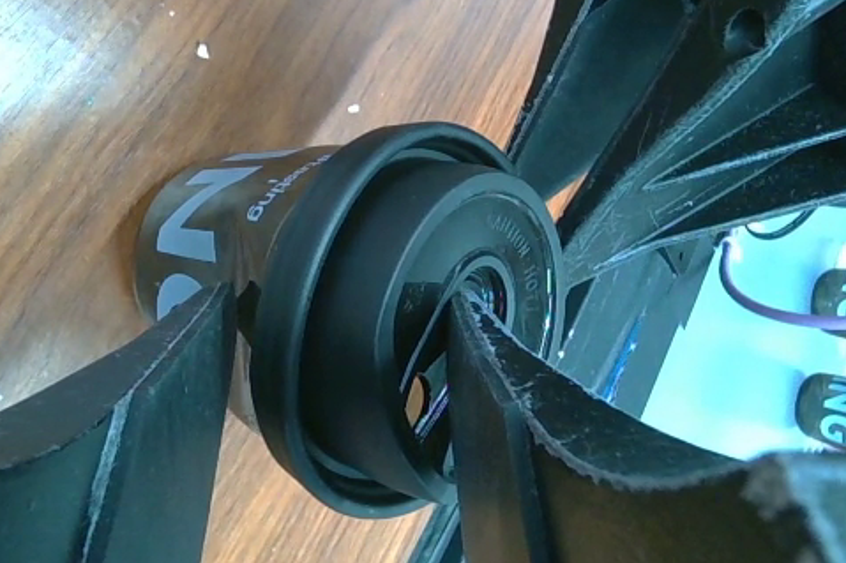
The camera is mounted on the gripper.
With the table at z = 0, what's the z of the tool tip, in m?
0.083

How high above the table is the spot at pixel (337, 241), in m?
0.096

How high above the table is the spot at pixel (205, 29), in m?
0.000

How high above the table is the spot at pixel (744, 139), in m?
0.137

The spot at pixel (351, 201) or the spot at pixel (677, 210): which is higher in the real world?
spot at pixel (677, 210)

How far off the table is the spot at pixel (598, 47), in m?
0.105

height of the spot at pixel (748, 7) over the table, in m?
0.146

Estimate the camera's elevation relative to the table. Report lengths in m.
0.195

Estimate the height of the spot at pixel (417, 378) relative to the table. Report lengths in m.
0.107

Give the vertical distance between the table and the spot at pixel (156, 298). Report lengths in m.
0.019

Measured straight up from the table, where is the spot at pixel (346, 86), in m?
0.000

